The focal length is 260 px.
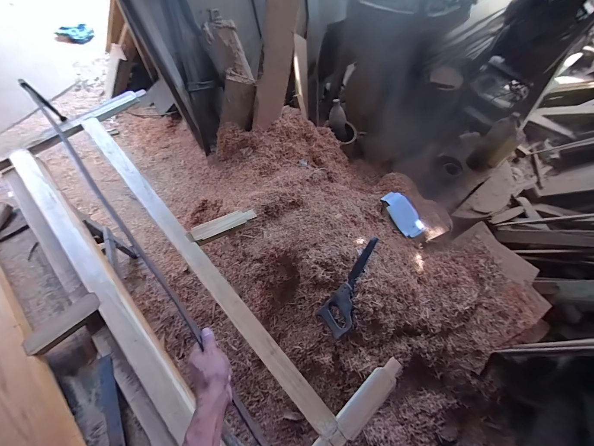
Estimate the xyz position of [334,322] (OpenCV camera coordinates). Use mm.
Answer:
(121, 324, 846)

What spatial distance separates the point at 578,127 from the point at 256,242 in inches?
71.18

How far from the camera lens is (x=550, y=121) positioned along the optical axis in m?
1.509

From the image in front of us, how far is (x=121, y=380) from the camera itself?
62.8cm

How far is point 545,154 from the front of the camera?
1.534m

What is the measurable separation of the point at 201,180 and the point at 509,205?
161.1 cm

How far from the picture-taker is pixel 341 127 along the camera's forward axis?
54.34 inches

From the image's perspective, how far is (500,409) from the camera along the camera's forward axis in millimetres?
922

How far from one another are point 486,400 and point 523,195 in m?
1.111

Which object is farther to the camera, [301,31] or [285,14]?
[301,31]

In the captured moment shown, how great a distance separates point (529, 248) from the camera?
1235 millimetres

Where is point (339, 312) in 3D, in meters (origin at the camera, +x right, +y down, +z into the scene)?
(0.140, 0.295, 0.859)

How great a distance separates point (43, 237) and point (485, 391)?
1.500 metres

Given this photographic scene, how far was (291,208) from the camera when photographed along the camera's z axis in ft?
3.360

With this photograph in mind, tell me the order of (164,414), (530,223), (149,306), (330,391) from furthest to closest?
(530,223) → (149,306) → (330,391) → (164,414)

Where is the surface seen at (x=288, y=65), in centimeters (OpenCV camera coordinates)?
(-3.8, -68.7, 113.5)

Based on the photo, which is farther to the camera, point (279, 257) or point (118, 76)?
point (118, 76)

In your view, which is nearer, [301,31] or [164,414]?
[164,414]

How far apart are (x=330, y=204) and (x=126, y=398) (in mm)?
821

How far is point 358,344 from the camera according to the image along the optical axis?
859mm

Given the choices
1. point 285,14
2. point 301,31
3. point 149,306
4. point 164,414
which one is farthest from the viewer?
point 301,31

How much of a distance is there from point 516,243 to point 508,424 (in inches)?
30.53

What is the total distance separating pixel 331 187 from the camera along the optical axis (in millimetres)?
1101
